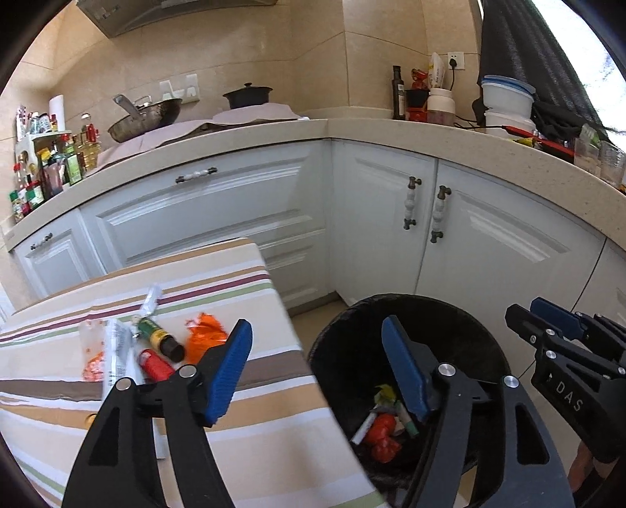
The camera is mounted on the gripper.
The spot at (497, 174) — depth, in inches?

Approx. 10.3 inches

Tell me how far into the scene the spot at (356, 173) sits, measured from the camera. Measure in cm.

Approx. 63.4 centimeters

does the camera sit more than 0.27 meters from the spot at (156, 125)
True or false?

True

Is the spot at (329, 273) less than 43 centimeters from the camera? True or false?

False

